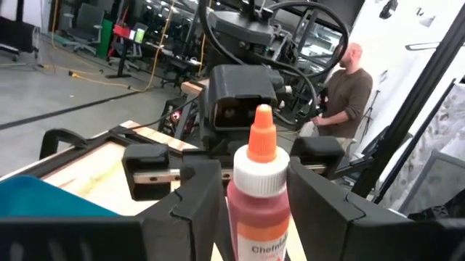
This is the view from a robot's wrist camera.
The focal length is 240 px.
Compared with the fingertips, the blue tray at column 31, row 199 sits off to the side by 33 cm left.
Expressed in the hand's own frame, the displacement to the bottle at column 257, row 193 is 0 cm right, 0 cm down and 1 cm back.
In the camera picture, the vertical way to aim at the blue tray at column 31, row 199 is down.
